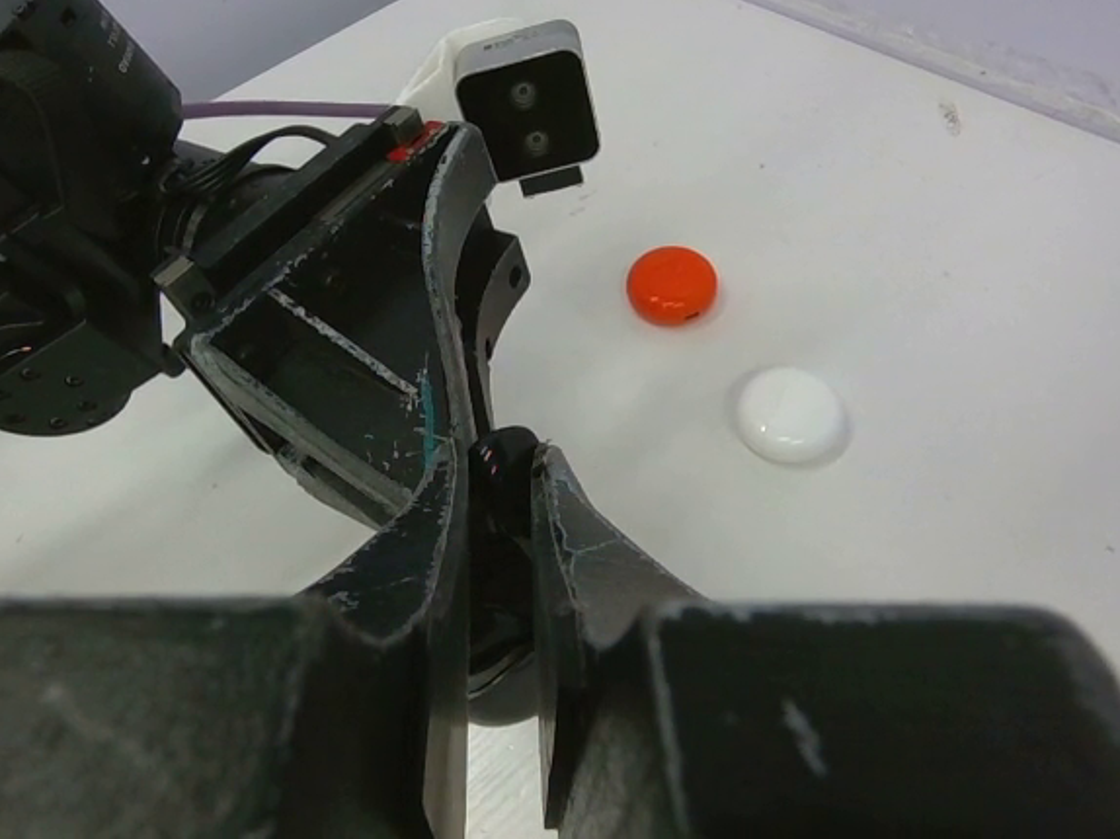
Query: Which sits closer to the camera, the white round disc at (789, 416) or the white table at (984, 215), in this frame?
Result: the white round disc
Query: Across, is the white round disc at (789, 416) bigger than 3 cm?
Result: yes
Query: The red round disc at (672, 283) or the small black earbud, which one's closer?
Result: the small black earbud
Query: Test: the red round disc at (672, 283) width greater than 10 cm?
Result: no
